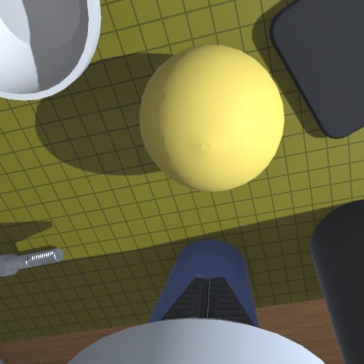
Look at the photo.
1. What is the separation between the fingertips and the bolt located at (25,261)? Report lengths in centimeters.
roughly 16.6 centimeters
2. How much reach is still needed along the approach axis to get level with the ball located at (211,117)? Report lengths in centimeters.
roughly 1.6 centimeters
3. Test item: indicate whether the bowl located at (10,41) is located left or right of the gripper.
left
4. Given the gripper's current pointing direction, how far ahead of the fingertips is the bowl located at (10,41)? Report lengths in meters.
roughly 0.078 meters
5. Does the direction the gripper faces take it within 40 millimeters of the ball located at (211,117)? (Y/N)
N
